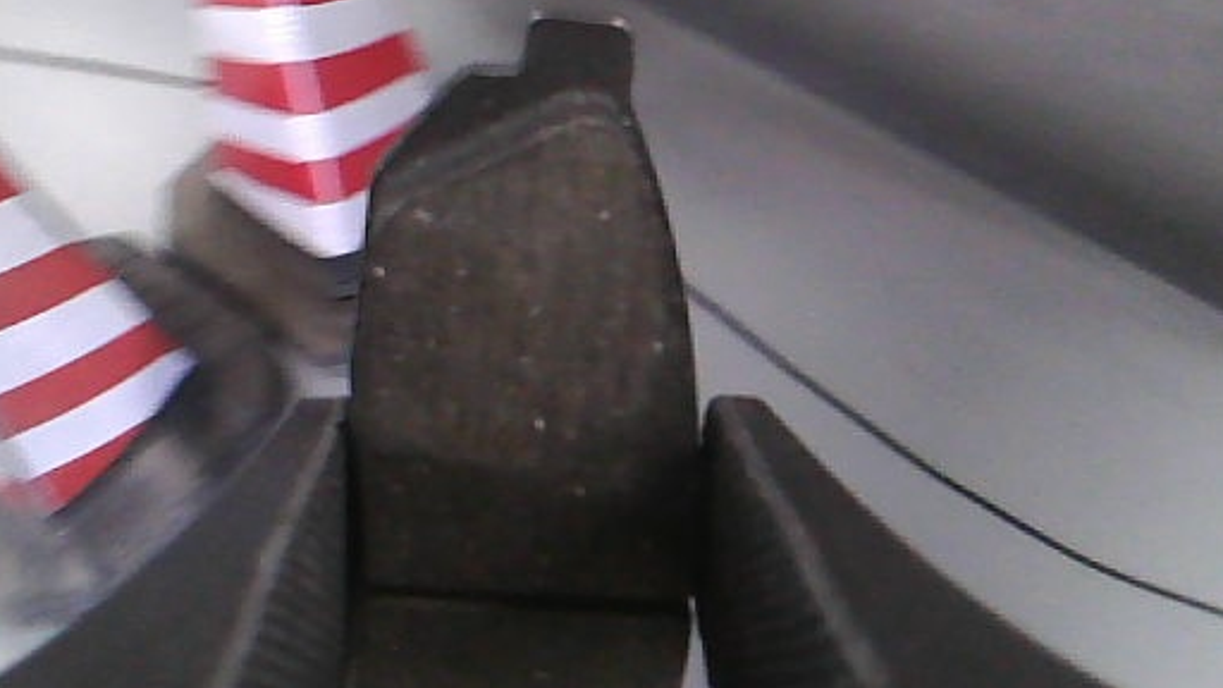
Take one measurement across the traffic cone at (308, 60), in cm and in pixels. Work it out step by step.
Physical span ≈ 21.8 cm
Edges: (208, 60), (423, 62)
Span in the image = √((423 − 208)² + (62 − 60)²) = 215 px
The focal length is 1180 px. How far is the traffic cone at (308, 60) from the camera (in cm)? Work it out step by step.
Depth = focal length × physical span ÷ span in the image = 1180 × 21.8 ÷ 215 = 119.6 cm
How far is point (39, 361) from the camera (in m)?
1.036
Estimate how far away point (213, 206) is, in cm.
147.8
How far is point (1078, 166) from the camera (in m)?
0.507
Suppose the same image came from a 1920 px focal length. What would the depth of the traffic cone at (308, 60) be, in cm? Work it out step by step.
Depth = focal length × physical span ÷ span in the image = 1920 × 21.8 ÷ 215 = 194.7 cm
